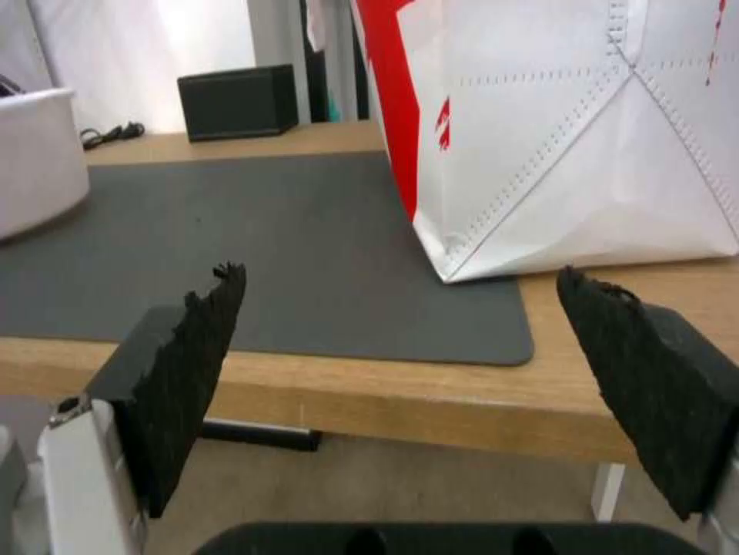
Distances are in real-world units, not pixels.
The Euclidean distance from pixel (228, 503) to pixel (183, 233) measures 37.5 in.
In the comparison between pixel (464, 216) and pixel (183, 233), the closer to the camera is pixel (464, 216).
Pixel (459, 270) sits 9.5 in from the camera.
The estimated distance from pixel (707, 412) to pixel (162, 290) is 12.4 in.
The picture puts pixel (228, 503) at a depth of 44.2 in.
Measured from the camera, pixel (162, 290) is 11.5 in away.
